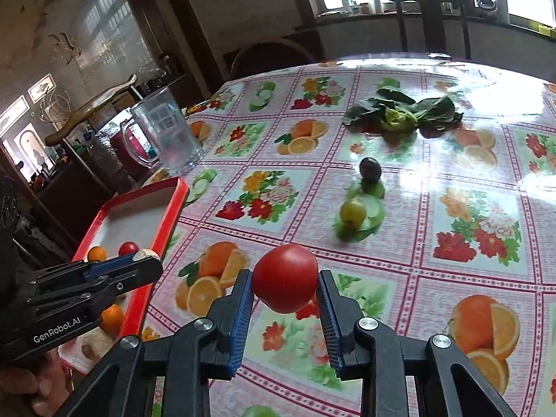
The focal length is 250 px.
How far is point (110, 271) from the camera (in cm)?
13.9
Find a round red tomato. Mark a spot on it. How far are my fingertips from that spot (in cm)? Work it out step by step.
Where the fingertips would meet: at (285, 281), depth ≈ 12.9 cm
Round red tomato: at (284, 276), depth ≈ 10.6 cm
Forward = object depth - fingertip depth = 10.6 - 12.9 = -2.3 cm
Right of the fingertips ≈ 0.0 cm
Down from the fingertips ≈ -0.9 cm
Straight-line distance = √(forward² + right² + down²) = √((-2.3)² + 0.0² + (-0.9)²) = 2.5 cm
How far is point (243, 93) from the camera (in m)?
0.507
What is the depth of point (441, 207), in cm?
21.2
